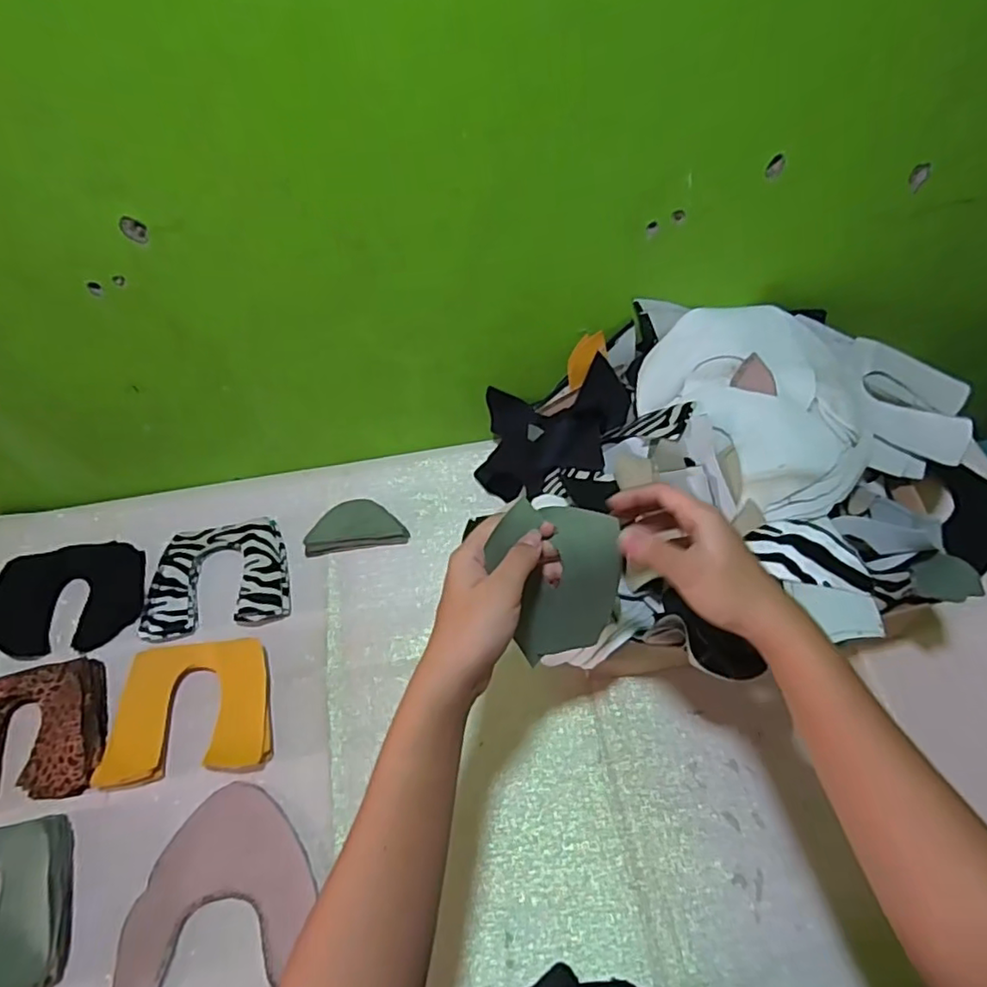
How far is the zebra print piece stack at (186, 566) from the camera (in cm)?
68.7
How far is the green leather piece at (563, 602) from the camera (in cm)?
41.3
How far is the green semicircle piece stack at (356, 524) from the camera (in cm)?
71.5
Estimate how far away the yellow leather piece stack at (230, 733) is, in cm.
59.9
